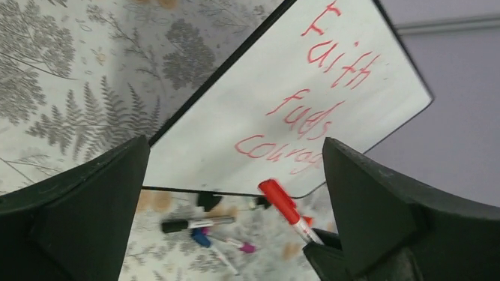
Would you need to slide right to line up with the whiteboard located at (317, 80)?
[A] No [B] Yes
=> [B]
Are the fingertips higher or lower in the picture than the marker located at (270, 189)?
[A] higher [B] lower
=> [A]
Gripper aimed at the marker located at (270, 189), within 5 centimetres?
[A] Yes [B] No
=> [B]
